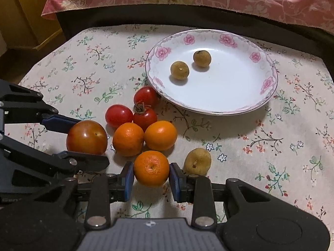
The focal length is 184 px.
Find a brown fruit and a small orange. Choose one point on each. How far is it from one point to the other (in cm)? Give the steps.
Brown fruit: at (197, 161), depth ≈ 15.8 cm
Small orange: at (151, 168), depth ≈ 13.1 cm
Difference across the image ≈ 4.1 cm
Depth difference = 15.8 − 13.1 = 2.7 cm
Distance = √(difference across the image² + depth difference²) = √(4.1² + 2.7²) = 4.9 cm
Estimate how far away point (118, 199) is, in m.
0.099
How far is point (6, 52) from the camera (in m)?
0.857
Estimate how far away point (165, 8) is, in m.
0.317
